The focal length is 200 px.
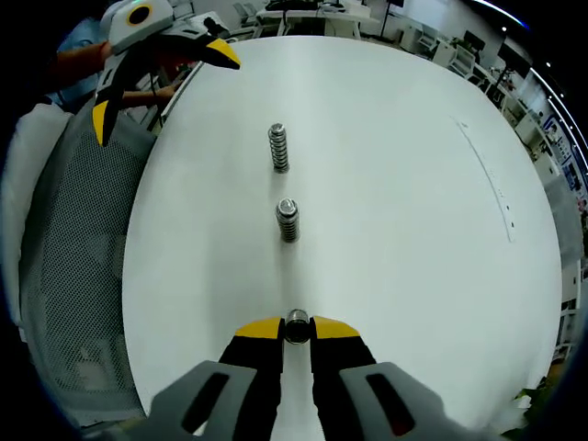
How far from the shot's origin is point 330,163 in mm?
206

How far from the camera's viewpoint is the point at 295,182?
0.197m

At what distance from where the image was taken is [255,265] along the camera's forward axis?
6.64 inches

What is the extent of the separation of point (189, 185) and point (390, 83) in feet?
1.375

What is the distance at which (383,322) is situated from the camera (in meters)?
0.150

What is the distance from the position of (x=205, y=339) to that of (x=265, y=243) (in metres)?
0.111

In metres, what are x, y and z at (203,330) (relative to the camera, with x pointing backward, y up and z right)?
(-0.146, -0.095, -0.088)

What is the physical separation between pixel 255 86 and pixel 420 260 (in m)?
0.359

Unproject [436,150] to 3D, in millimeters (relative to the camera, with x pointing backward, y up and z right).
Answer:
(-223, 119, 213)

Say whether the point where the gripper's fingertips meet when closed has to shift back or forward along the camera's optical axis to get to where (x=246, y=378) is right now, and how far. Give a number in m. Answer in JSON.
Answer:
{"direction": "back", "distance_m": 0.077}

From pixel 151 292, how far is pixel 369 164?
0.286 m

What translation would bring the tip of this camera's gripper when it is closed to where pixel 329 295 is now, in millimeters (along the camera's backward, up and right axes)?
(-34, 3, 23)

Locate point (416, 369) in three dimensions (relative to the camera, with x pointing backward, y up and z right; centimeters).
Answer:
(-12.9, -14.5, 12.1)

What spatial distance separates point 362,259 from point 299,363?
111mm

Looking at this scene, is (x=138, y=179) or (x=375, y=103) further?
(x=375, y=103)

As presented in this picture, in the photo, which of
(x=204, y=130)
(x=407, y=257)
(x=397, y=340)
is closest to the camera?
(x=397, y=340)

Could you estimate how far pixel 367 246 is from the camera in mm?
174

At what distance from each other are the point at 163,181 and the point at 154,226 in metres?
0.062

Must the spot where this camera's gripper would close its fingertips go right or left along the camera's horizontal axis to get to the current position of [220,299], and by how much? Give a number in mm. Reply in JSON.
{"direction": "left", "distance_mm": 74}

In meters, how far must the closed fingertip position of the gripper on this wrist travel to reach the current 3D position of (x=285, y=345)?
0.046

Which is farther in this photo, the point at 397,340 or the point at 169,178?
the point at 169,178

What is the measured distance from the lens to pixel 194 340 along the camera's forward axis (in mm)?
142

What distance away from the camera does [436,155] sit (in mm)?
219

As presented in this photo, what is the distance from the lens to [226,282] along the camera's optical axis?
16.3 cm

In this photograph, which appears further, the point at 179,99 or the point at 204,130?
the point at 179,99

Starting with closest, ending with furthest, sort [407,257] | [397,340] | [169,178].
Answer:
[397,340]
[407,257]
[169,178]

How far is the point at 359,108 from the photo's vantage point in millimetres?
246
